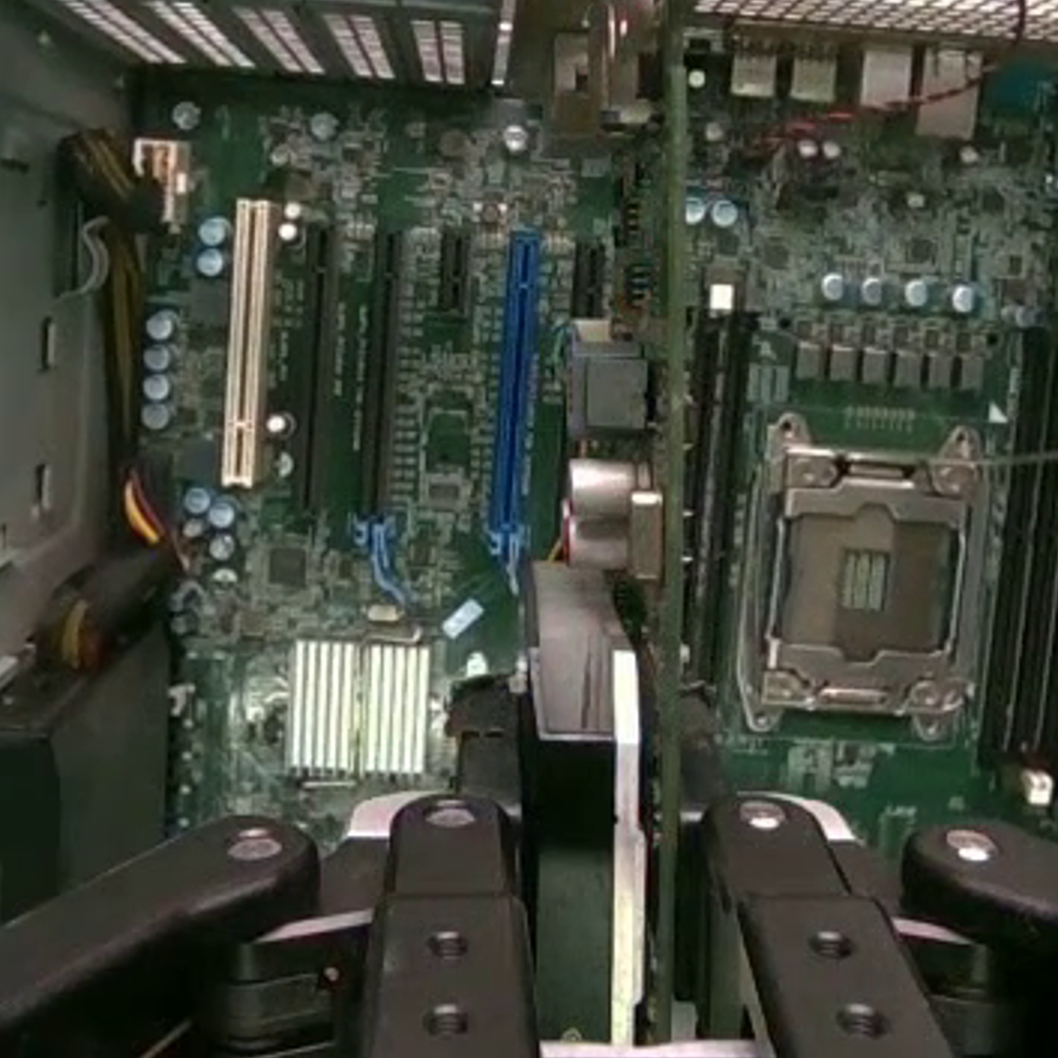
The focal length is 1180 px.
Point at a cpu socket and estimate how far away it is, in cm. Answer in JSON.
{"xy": [864, 576], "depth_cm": 37.1}
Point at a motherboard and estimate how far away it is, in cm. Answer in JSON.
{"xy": [412, 325], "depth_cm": 36.3}
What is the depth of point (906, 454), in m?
0.369
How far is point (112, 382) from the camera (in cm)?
35.1
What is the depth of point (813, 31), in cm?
33.0
